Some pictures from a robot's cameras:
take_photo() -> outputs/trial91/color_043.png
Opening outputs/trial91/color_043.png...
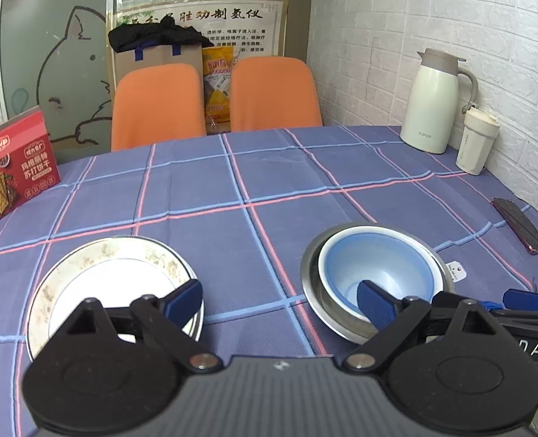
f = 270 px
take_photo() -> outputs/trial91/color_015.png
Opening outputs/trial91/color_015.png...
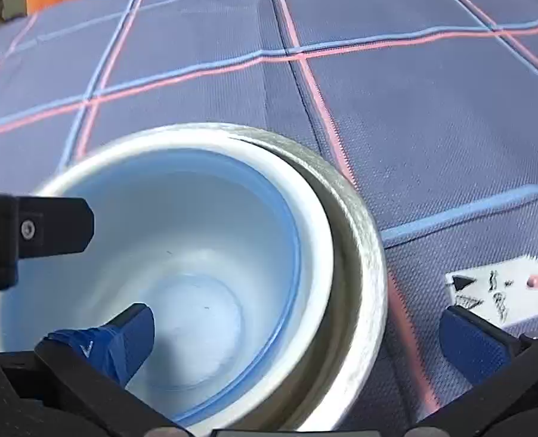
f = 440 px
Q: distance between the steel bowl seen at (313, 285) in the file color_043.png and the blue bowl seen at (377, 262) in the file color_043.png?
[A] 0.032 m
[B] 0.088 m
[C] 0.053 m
[B] 0.088 m

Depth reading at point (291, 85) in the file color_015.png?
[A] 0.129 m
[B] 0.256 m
[B] 0.256 m

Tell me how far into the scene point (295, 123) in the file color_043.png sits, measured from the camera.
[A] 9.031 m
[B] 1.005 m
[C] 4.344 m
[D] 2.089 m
[B] 1.005 m

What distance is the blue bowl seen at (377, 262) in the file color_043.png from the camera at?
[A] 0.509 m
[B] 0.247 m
[B] 0.247 m

